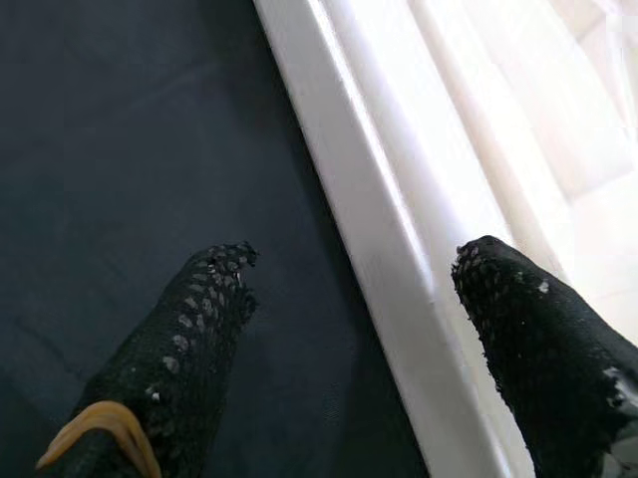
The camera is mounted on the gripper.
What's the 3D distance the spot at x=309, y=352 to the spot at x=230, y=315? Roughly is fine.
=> 70 mm
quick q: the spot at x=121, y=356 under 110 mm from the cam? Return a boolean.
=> True
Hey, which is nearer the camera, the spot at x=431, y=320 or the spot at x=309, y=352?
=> The spot at x=431, y=320
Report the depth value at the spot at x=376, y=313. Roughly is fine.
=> 136 mm
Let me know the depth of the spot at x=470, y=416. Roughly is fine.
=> 100 mm
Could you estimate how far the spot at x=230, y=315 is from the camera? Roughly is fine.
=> 85 mm
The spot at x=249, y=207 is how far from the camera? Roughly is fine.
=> 158 mm
